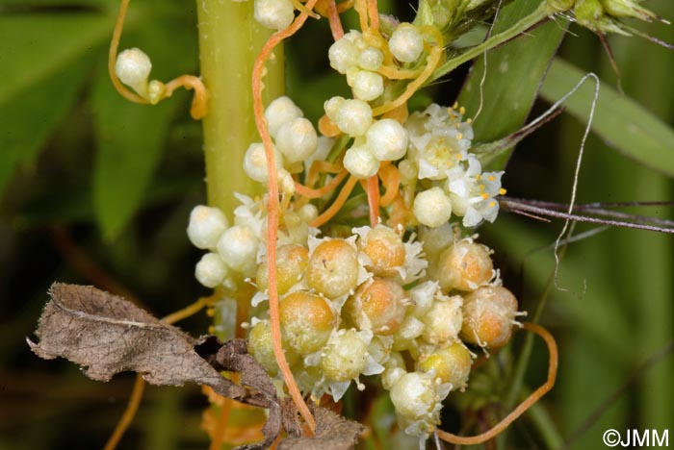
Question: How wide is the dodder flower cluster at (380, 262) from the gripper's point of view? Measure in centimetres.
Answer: 1.5 centimetres

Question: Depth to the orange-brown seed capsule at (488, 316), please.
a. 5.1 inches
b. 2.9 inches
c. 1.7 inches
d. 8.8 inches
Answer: b

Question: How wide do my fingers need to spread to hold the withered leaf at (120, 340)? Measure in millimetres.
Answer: 4 millimetres

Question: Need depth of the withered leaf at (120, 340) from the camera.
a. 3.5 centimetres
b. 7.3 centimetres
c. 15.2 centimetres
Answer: b

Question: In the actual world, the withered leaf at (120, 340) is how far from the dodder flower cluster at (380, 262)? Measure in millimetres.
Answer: 14 millimetres

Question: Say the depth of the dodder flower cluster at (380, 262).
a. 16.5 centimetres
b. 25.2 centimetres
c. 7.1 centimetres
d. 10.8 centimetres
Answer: c

